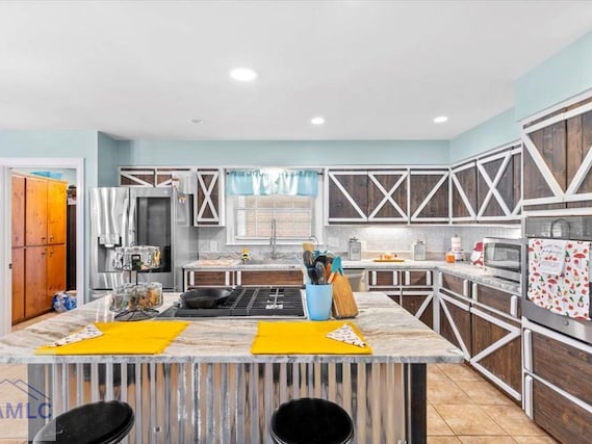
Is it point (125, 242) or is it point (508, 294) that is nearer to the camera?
point (508, 294)

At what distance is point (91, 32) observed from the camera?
2.07 meters

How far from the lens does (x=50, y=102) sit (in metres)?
3.22

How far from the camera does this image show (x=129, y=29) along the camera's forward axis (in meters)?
2.04

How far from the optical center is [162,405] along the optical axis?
157 cm

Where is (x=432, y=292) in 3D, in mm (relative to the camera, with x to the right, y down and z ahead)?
(1593, 828, 4187)

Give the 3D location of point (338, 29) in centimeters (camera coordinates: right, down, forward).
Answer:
(24, -110, 205)

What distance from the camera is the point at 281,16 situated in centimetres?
191

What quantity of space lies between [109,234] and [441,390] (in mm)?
3675

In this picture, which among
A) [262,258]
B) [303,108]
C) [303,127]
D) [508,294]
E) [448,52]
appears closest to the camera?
[448,52]

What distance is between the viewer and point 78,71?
2.58 meters

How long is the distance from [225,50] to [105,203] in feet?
8.27

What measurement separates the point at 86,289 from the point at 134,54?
291cm

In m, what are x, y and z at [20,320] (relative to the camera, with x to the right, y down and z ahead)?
(-3.84, 1.38, 4.96)

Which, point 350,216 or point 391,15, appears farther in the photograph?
point 350,216

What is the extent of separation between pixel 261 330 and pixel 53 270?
558 centimetres

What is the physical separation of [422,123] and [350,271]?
1.82m

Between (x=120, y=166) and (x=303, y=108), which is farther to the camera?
(x=120, y=166)

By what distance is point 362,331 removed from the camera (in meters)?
1.62

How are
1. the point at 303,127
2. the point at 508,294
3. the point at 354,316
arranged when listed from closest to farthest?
the point at 354,316 < the point at 508,294 < the point at 303,127

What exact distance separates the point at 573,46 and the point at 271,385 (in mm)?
2612

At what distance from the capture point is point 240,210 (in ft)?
16.1

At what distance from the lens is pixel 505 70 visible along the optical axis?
2.58 metres
